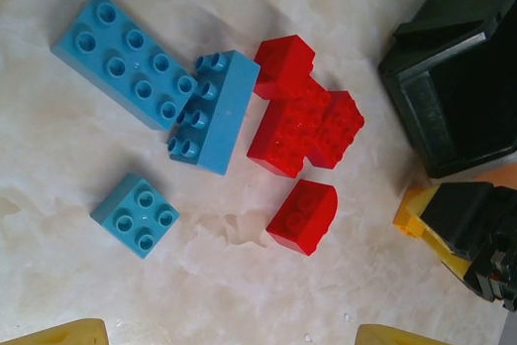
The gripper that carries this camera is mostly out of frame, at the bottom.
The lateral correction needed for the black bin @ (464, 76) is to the right.
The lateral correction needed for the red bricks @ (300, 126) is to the right.
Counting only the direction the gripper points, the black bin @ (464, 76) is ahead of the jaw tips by 32 centimeters.
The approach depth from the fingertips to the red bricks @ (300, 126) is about 18 centimeters.
